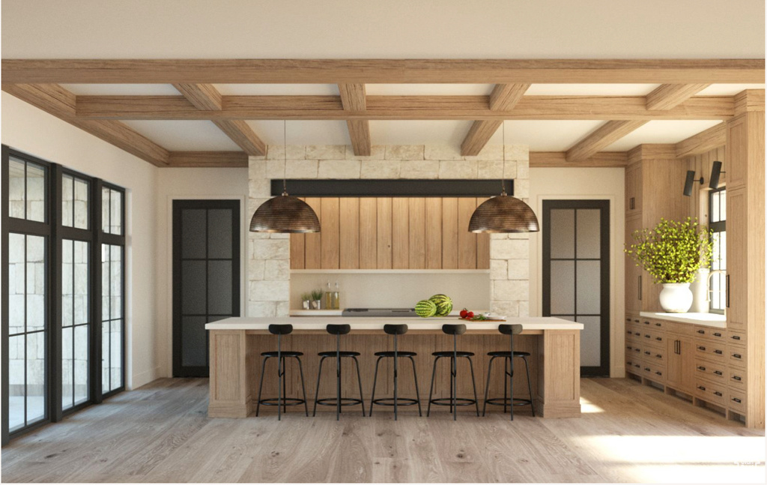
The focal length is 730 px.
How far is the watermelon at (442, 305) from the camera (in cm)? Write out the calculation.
Endpoints: (429, 300), (452, 300)
Real span: about 23.6 cm
Span in pixels = 452 - 429 = 23 px
Depth = focal length * real span / span in pixels = 730 * 23.6 / 23 = 749.0 cm
